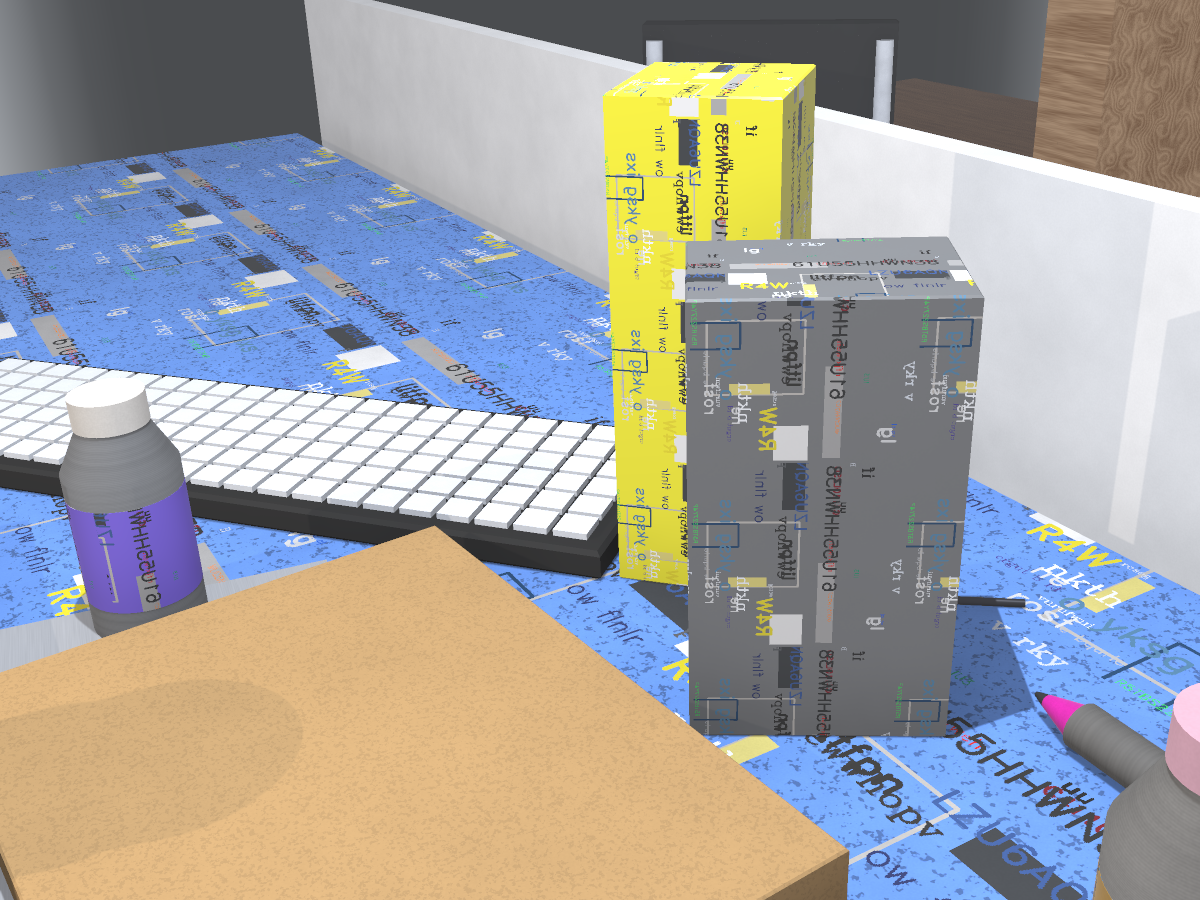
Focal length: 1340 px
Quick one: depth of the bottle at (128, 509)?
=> 0.526 meters
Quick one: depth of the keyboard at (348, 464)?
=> 0.662 meters
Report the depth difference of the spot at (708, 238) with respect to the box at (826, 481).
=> 0.071 meters
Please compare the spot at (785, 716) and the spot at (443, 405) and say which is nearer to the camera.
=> The spot at (785, 716)
